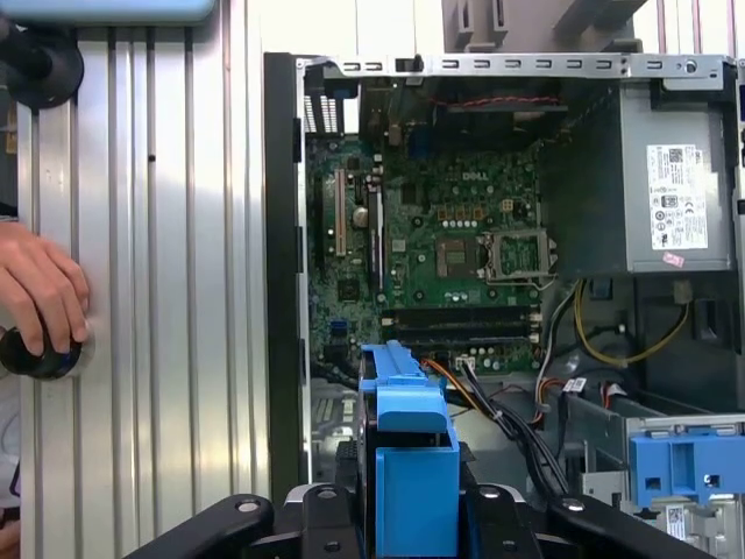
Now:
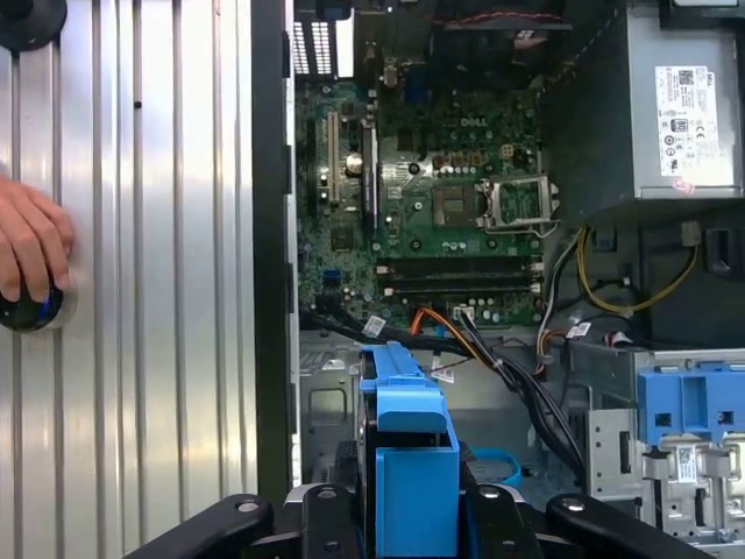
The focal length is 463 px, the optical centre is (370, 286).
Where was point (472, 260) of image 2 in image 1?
[473, 310]
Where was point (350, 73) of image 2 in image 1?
[356, 130]
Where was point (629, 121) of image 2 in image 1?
[622, 197]
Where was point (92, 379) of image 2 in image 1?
[109, 423]
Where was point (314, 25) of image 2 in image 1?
[323, 97]
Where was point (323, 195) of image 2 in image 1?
[330, 248]
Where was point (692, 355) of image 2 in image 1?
[680, 421]
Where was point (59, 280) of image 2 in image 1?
[77, 333]
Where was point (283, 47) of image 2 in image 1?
[295, 134]
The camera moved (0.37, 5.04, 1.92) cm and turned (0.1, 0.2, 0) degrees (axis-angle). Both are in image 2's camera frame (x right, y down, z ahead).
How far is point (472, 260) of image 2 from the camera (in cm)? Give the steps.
Same point in image 1: (473, 310)
Lens distortion: small
With the camera's turn undone = (473, 310) rotated by (-0.1, -0.2, 0) degrees = (471, 311)
Disparity in y = 311 - 260 = 51 px
Pixels from centre = 311 - 286 = 25 px
Depth = (focal length * move down - pixels from centre * move ahead) / disparity = (463 * 5.04 - 25 * 1.92) / 51 = (2333.52 - 48) / 51 = 2285.52 / 51 = 44.8 cm
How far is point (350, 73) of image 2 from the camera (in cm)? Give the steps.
Same point in image 1: (356, 130)
Lens distortion: small
With the camera's turn undone = (356, 130) rotated by (-0.1, -0.2, 0) degrees = (354, 131)
Disparity in y = 131 - 73 = 58 px
Pixels from centre = 131 - 286 = -155 px
Depth = (focal length * move down - pixels from centre * move ahead) / disparity = (463 * 5.04 - (-155) * 1.92) / 58 = (2333.52 - (-297.6)) / 58 = 2631.12 / 58 = 45.4 cm
